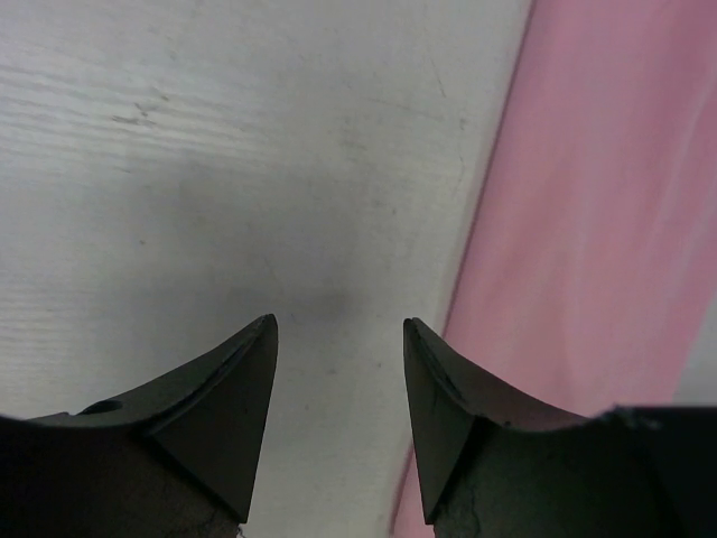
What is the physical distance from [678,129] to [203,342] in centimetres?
28.4

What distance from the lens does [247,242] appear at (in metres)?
0.179

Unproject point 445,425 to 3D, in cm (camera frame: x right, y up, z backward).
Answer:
(1.7, -2.8, -8.2)

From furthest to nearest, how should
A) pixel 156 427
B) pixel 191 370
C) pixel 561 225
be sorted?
1. pixel 561 225
2. pixel 191 370
3. pixel 156 427

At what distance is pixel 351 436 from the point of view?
0.218m

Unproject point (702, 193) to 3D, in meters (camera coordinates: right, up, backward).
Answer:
(0.218, 0.051, -0.273)

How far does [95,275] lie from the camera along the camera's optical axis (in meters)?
0.161

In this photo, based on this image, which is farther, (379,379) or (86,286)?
(379,379)

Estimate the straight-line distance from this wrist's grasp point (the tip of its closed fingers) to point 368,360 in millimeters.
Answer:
68

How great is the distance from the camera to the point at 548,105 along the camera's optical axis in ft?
0.715

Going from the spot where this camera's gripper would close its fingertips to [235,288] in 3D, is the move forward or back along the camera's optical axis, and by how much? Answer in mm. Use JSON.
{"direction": "forward", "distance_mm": 32}

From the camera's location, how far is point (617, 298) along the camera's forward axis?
0.265 meters

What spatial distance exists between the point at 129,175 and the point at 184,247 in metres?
0.032

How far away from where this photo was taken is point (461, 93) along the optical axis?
0.201 meters

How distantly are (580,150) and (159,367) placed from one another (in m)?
0.229

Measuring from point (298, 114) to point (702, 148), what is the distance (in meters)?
0.250

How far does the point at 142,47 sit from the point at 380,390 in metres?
0.175

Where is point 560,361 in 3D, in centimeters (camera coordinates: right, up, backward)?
(12.1, -5.2, -25.9)

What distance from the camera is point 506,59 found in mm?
207

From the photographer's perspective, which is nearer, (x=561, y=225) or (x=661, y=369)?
(x=561, y=225)

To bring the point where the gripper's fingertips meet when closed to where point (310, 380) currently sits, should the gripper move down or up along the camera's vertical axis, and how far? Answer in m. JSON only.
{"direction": "down", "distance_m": 0.032}

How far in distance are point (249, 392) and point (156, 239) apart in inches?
3.37

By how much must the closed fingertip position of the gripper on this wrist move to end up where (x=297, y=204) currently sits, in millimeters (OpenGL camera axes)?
(-19, 46, -34)

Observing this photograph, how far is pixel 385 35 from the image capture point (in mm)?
183

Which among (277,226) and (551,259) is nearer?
(277,226)

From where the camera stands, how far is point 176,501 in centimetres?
6.9

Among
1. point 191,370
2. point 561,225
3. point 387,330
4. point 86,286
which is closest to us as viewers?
point 191,370
